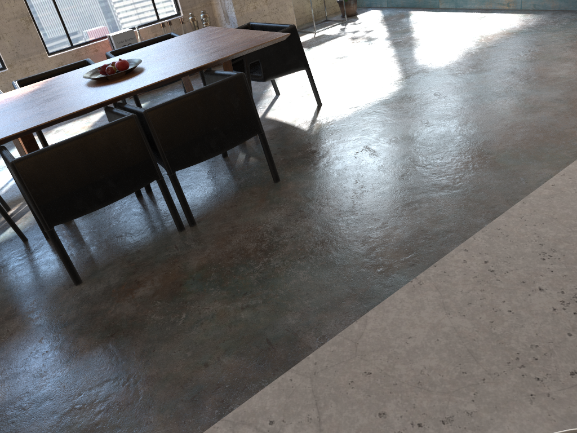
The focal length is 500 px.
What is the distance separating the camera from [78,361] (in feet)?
7.42

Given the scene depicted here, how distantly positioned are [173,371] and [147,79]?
2.06 metres

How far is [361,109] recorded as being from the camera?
4.21m

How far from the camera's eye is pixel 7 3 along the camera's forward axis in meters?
5.41

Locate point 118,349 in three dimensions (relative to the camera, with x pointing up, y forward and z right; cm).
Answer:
(-61, 228, -78)

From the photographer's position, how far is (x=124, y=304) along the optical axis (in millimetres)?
2556

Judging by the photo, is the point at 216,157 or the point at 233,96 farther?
the point at 216,157

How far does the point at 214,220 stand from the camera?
10.2ft

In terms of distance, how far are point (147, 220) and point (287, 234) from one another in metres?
1.04

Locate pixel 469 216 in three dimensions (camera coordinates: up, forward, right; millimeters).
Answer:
(-1, 2625, 949)

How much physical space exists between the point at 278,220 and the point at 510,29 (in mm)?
3958

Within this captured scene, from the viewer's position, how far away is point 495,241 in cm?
92

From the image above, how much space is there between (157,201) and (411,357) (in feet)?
9.77

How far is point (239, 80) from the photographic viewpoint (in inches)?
122

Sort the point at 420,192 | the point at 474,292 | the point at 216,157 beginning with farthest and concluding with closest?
the point at 216,157, the point at 420,192, the point at 474,292

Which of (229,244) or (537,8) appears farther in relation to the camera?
(537,8)

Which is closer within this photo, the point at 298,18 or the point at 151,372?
the point at 151,372

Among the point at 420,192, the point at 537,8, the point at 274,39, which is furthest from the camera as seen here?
the point at 537,8

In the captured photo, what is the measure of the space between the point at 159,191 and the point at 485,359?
3.17 meters

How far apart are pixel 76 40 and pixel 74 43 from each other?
0.04m

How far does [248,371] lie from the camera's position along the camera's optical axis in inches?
79.4

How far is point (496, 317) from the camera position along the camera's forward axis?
764mm

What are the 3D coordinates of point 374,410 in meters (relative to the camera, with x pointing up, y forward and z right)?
(-0.26, 0.67, 0.12)
